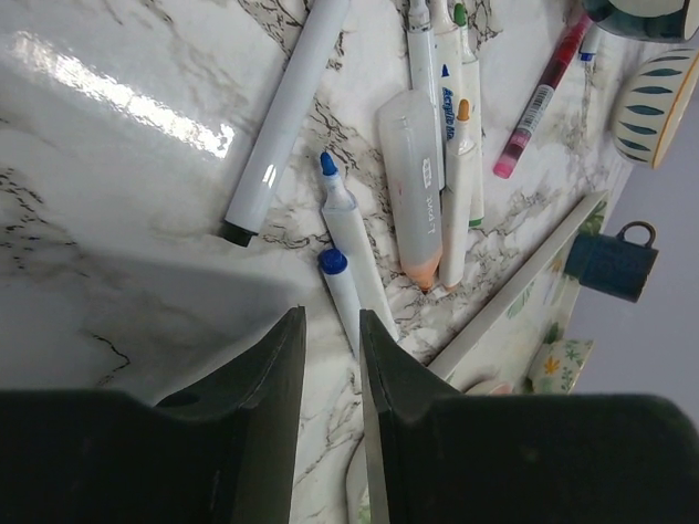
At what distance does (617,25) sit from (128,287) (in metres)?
0.26

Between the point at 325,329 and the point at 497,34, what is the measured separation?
0.15 metres

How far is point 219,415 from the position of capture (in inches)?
2.46

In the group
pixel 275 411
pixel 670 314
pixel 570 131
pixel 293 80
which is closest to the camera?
pixel 275 411

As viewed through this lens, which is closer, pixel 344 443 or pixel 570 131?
pixel 344 443

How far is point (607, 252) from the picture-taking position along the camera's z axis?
18.63 inches

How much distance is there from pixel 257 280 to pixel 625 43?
409mm

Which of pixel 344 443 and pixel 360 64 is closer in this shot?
pixel 360 64

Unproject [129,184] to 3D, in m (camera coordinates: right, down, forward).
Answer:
(-0.049, -0.017, 0.097)

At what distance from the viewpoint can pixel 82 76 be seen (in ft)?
0.27

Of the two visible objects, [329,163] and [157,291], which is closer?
[157,291]

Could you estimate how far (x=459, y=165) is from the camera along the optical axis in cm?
17.7

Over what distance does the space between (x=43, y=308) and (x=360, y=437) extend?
192mm

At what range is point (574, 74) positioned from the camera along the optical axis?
11.81 inches

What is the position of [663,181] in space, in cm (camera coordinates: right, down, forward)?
(51.2, -13.1, 69.8)

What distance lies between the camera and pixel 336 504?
0.26m

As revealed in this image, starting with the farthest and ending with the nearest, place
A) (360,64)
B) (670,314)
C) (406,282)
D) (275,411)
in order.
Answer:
1. (670,314)
2. (406,282)
3. (360,64)
4. (275,411)

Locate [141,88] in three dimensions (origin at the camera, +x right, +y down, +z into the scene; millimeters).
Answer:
(-44, -37, 91)

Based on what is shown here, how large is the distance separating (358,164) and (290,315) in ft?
0.19

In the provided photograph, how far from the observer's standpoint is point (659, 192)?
697 millimetres

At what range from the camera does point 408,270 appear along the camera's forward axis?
0.20 meters

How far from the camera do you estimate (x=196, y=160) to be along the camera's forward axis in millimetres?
107

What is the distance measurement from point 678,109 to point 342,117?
1.520ft
